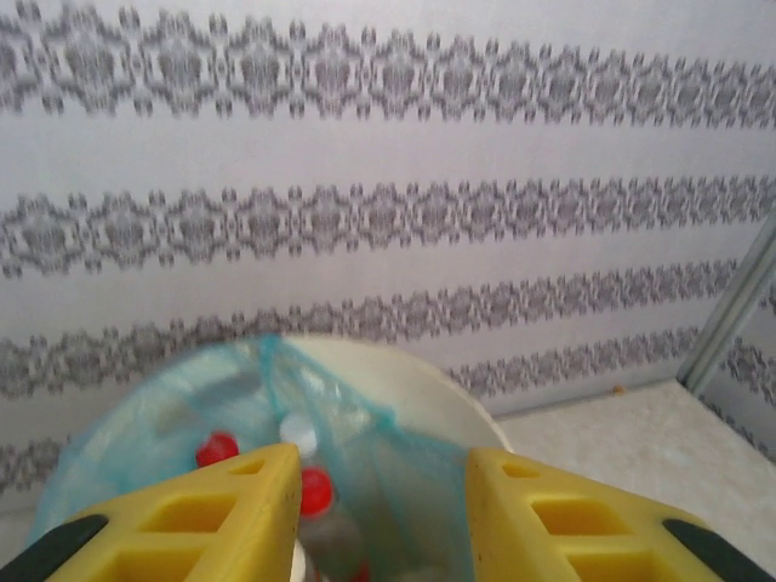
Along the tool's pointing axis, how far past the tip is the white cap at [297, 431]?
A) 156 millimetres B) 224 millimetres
B) 224 millimetres
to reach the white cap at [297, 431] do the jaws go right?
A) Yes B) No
B) No
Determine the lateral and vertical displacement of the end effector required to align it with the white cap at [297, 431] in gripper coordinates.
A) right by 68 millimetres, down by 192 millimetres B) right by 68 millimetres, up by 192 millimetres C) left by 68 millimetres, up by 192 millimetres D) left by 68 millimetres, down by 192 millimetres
D) left by 68 millimetres, down by 192 millimetres
